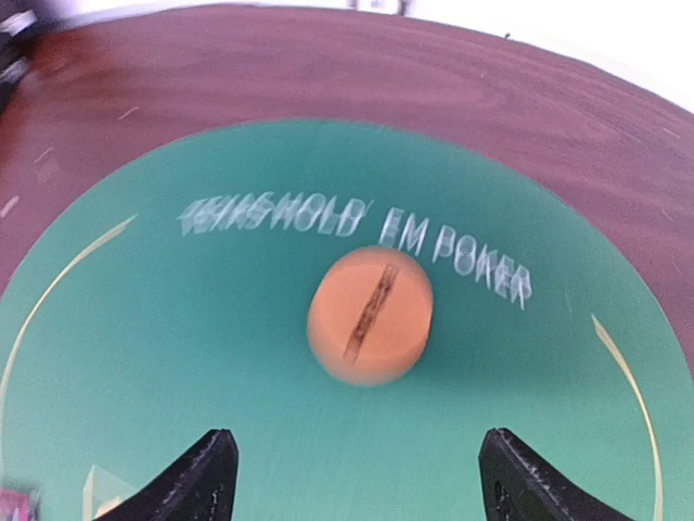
what depth is the orange disc at (369, 315) at
Report lengths in inches.
Approximately 6 inches.

what depth is the surface at (543, 426) at
Report lengths in inches.
Approximately 6 inches.

what depth is the surface at (412, 428) at
Report lengths in inches.
Approximately 6 inches.

what depth is the surface at (389, 296) at
Report lengths in inches.
Approximately 6 inches.

what depth is the surface at (210, 231) at
Report lengths in inches.
Approximately 7 inches.

what depth is the surface at (103, 276) at
Report lengths in inches.
Approximately 7 inches.

